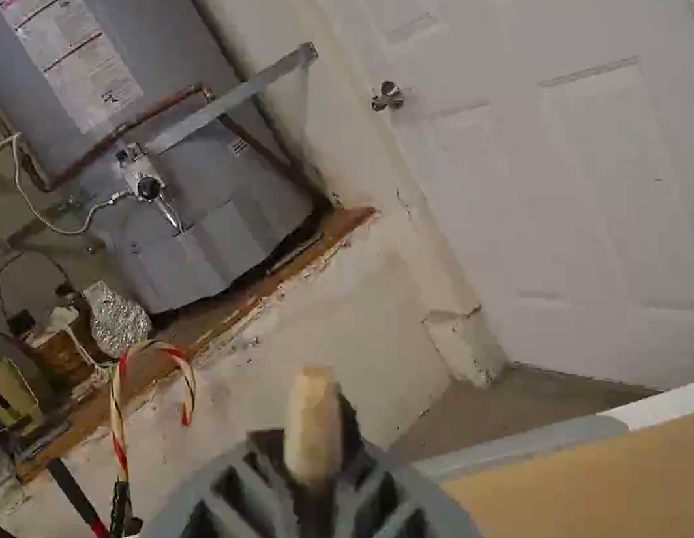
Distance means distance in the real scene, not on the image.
1. What is the Euclidean distance between the point at (90,406) and the point at (693,469)? No need to be exact.
About 1427 mm
2. I need to know which of the point at (693,469) and the point at (90,406) is farther from the camera.
The point at (90,406)
3. Quick one: depth of the point at (259,466)? No need to be exact.
About 108 mm
